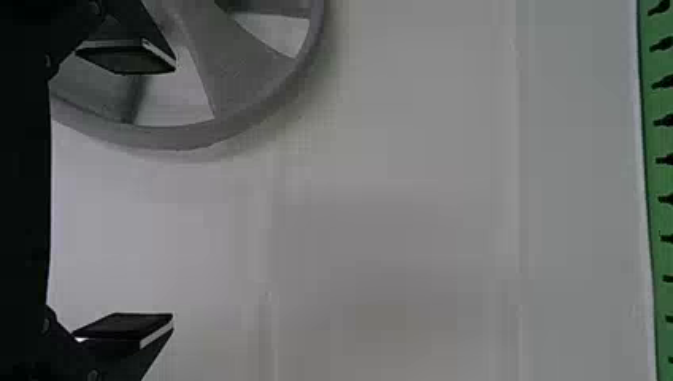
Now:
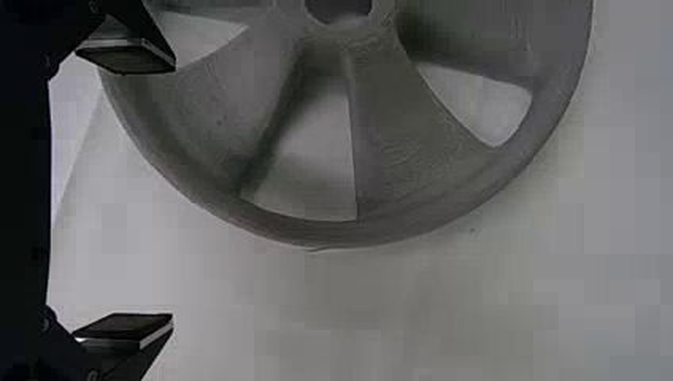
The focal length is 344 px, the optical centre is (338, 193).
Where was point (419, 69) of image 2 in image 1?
[235, 17]
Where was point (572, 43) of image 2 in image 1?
out of view
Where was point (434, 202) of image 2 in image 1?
[261, 95]
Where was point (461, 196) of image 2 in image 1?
[276, 87]
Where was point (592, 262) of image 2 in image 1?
[377, 120]
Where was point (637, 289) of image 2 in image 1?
[405, 130]
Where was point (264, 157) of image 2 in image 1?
[137, 99]
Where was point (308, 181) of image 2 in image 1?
[176, 109]
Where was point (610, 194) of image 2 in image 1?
[377, 77]
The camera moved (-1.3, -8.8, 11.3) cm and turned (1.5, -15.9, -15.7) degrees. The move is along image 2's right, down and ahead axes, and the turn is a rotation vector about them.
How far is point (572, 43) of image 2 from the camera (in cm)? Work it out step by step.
Same point in image 1: out of view, so can't triangulate
Depth by eye ≈ 19.2 cm
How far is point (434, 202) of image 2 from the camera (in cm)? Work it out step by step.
Same point in image 1: (261, 95)
Lens distortion: small
Without the rotation = (261, 95) rotated by (-1.5, 15.9, 15.7) degrees = (384, 102)
Shift in y = 102 - 202 = -100 px
Pixels from centre = 102 - 193 = -91 px
Depth = (focal length * move down - pixels from centre * move ahead) / shift = (344 * (-8.8) - (-91) * 11.3) / (-100) = (-3027.2 - (-1028.3)) / (-100) = -1998.9 / (-100) = 20.0 cm
